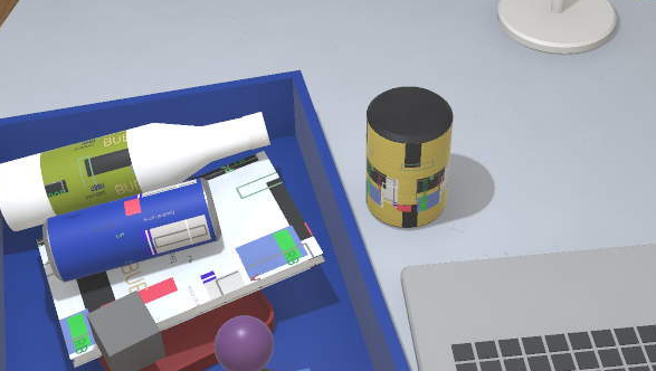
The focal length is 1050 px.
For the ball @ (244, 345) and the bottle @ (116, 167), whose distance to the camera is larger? the bottle
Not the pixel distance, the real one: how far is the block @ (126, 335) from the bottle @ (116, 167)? 0.18 meters
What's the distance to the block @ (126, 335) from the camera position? 0.77 meters
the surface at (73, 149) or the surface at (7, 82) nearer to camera the surface at (73, 149)
